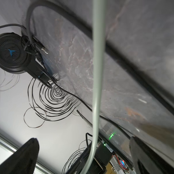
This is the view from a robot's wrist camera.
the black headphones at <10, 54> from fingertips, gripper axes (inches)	7.3 left, 1.8 up and 7.9 forward
